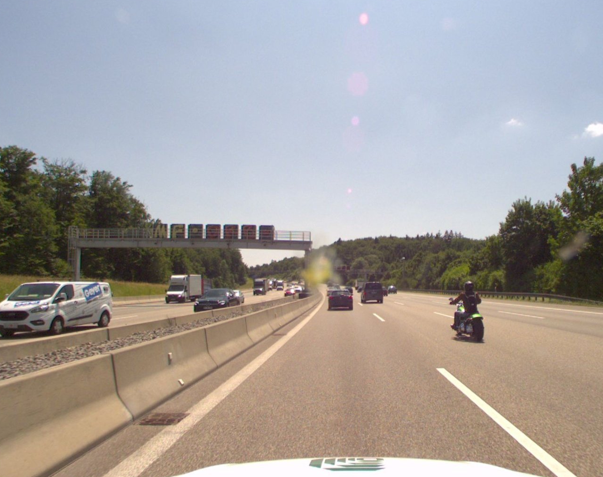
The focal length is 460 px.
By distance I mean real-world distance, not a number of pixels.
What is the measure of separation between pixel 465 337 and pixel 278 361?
20.8 ft

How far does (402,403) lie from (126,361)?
3504 mm

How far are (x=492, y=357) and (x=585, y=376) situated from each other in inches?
91.0

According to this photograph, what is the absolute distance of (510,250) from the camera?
5679 cm

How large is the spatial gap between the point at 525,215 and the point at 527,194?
3.51 meters

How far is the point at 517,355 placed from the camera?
9.24 meters

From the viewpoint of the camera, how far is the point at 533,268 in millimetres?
53153

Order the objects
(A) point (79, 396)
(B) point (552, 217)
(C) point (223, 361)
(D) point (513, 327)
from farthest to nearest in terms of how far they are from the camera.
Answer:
1. (B) point (552, 217)
2. (D) point (513, 327)
3. (C) point (223, 361)
4. (A) point (79, 396)

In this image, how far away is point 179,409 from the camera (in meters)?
5.77

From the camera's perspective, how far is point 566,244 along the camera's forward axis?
4471cm

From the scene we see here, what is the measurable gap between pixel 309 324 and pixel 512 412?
14.0 meters

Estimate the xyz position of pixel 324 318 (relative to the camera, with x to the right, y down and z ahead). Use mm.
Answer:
(1238, 4018, 22814)

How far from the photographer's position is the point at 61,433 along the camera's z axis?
4140 mm

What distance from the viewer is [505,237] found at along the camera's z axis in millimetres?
59498

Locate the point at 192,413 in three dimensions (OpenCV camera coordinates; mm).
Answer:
(-1322, 2146, 5602)

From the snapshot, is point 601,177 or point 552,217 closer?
point 601,177

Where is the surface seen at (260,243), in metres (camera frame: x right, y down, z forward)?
(-4.08, 0.64, 48.48)

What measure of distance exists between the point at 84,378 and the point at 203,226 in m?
46.2

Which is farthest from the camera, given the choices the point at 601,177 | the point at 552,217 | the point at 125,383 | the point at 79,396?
the point at 552,217

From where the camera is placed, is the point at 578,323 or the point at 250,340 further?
the point at 578,323

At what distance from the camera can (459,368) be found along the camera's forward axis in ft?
26.1

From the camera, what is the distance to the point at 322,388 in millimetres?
6736

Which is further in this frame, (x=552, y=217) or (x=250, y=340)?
(x=552, y=217)
